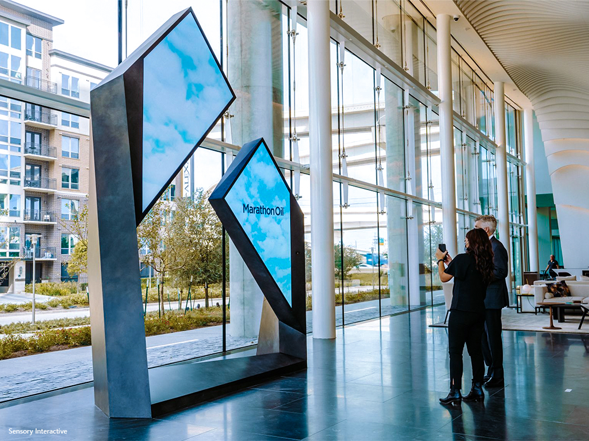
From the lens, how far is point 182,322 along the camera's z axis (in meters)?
7.77

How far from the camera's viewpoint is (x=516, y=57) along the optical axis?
18484mm

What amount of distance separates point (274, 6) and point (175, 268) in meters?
5.49

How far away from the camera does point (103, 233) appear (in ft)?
15.5

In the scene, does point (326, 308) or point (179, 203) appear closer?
point (179, 203)

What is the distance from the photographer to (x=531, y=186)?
27.1 meters

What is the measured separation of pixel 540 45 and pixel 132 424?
660 inches

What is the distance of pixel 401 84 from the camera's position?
14.8m

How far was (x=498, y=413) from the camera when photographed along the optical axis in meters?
4.63

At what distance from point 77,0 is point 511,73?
59.4 feet

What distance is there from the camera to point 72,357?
6242 mm

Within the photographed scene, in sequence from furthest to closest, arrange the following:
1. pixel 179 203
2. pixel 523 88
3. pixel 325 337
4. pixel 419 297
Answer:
pixel 523 88
pixel 419 297
pixel 325 337
pixel 179 203

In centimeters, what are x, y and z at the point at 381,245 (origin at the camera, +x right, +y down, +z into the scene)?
(218, 62, 1370)

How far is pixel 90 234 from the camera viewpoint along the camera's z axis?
4898mm

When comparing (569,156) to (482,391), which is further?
(569,156)

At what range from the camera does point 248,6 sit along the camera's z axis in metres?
9.70

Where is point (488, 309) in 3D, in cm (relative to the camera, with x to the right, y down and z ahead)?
(202, 93, 572)

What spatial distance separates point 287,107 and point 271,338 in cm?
491

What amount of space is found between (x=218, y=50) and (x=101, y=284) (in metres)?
5.43

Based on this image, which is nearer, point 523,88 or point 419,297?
point 419,297

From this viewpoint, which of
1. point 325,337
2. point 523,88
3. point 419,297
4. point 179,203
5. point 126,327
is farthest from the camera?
point 523,88

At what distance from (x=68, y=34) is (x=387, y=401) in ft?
18.0

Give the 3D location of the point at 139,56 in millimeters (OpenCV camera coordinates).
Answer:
(-1382, -1464, 4891)
